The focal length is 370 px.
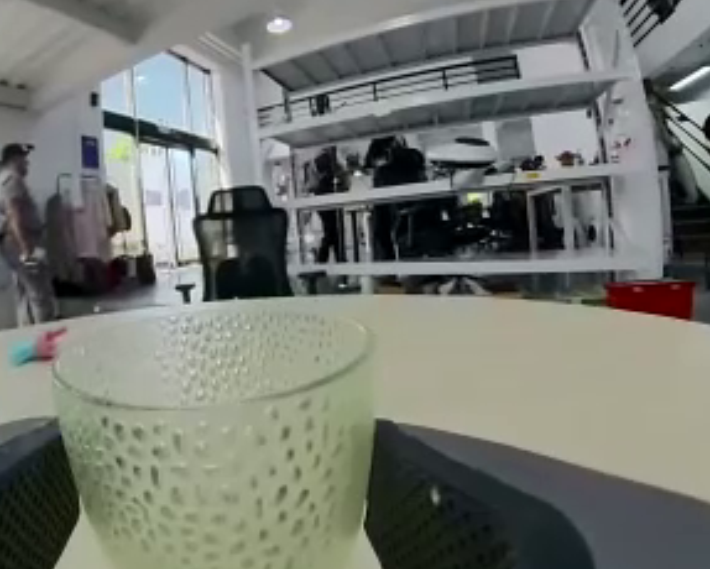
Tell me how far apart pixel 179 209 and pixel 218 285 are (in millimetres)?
4173

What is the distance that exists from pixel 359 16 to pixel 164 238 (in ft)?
15.896

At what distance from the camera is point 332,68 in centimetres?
208.0

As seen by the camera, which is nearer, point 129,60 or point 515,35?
point 515,35

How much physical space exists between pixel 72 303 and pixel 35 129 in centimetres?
219.9

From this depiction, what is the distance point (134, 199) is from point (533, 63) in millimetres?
6625

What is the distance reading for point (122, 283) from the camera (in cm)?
419.0

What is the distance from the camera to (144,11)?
2.227 meters

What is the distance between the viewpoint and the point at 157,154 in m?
4.713

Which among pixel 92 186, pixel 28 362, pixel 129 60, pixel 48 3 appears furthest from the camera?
pixel 92 186

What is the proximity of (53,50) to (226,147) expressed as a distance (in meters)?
3.323

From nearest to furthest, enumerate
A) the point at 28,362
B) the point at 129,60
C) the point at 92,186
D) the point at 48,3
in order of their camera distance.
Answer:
1. the point at 28,362
2. the point at 48,3
3. the point at 129,60
4. the point at 92,186

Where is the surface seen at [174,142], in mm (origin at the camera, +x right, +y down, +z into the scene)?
(-2658, -2205, 5010)

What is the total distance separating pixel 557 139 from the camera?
5.435 m

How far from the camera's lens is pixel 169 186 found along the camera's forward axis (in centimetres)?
496.9

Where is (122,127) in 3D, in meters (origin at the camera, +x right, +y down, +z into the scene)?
(-3.159, -2.250, 4.284)

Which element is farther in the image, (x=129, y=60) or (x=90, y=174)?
(x=90, y=174)

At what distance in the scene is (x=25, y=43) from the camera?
6.708 feet

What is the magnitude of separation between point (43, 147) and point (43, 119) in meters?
0.361

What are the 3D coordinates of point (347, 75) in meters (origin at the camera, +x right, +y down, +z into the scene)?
(0.020, -1.319, 2.244)

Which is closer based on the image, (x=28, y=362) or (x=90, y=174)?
(x=28, y=362)

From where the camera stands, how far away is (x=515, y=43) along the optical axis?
6.641 feet

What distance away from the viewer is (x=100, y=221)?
3.849 meters
